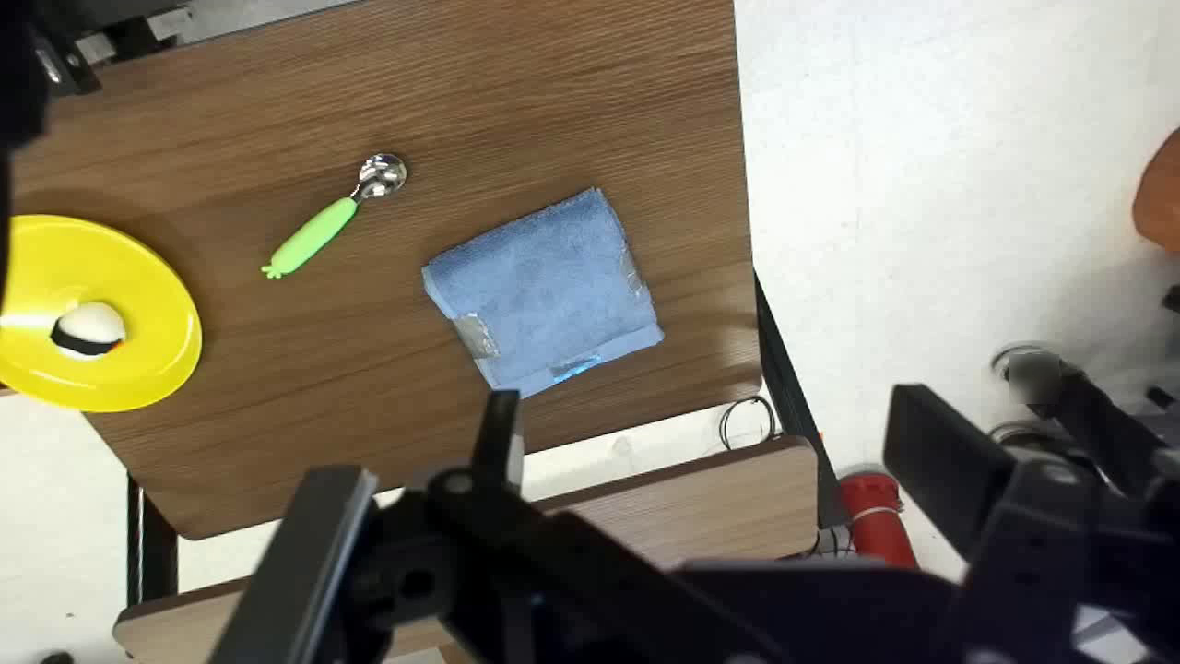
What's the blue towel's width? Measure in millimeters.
Close to 166 mm.
